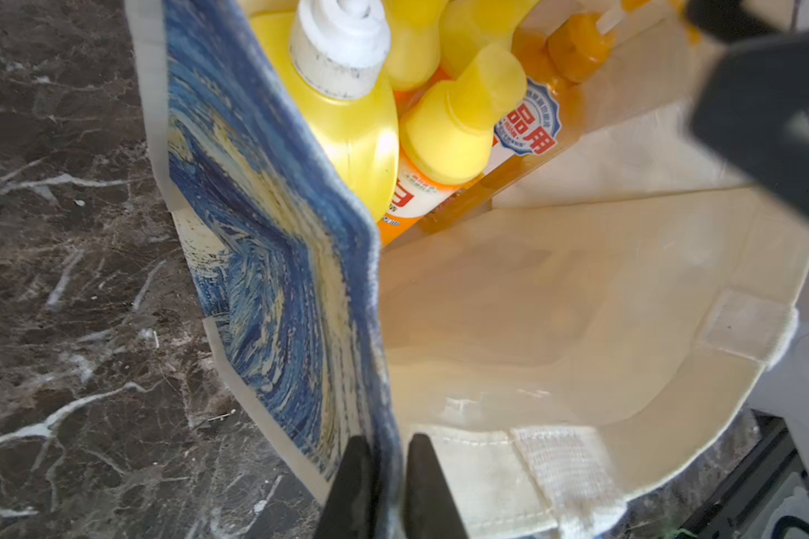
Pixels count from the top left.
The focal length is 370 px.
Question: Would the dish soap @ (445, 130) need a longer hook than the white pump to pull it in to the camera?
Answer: yes

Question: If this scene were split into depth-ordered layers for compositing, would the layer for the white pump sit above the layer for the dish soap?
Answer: yes

